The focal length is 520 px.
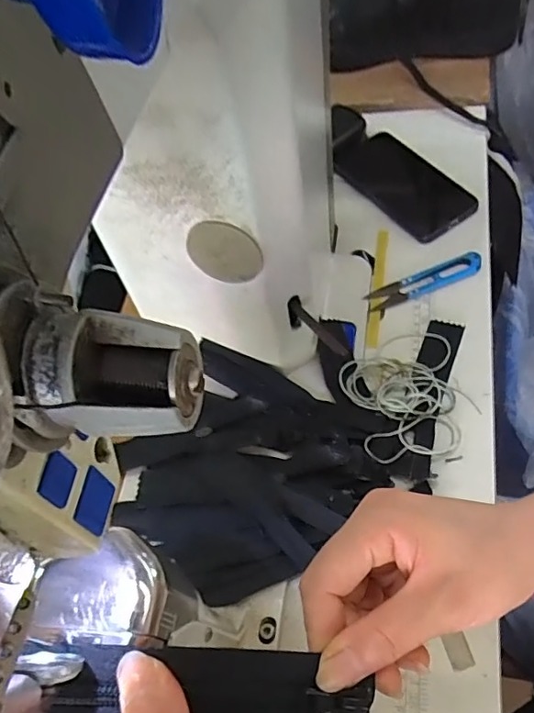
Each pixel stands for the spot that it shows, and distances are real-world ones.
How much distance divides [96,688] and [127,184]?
0.893 feet

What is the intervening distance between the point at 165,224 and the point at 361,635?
28.0 cm

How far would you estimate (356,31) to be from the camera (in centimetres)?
75.9

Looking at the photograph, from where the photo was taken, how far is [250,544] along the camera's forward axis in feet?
1.22

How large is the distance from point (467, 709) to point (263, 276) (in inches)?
12.59

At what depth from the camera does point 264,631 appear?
33.7 cm

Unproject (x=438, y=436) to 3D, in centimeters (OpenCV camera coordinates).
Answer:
(14.1, 6.9, 40.9)

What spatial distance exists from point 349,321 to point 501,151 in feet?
0.99

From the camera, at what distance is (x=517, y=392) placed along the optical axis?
23.62 inches

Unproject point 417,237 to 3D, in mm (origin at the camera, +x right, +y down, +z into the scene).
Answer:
(161, -113, 566)

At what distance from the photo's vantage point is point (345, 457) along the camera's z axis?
39.1cm

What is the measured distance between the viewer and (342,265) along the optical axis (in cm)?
55.6

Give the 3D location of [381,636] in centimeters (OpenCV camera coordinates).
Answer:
(4.2, 10.8, 17.6)

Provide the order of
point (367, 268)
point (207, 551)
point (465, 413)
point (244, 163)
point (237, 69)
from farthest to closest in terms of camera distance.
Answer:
point (367, 268) → point (465, 413) → point (207, 551) → point (244, 163) → point (237, 69)

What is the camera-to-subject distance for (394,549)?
0.19 meters

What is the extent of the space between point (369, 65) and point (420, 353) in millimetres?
475

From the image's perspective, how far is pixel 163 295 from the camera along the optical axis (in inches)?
16.66

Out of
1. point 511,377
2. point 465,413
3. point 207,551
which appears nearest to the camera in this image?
point 207,551

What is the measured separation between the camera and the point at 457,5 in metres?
0.71

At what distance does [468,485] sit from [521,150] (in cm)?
86.4

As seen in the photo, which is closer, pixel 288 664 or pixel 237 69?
pixel 288 664

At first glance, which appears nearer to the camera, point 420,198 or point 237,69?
point 237,69

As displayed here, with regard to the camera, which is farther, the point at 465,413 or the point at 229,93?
the point at 465,413
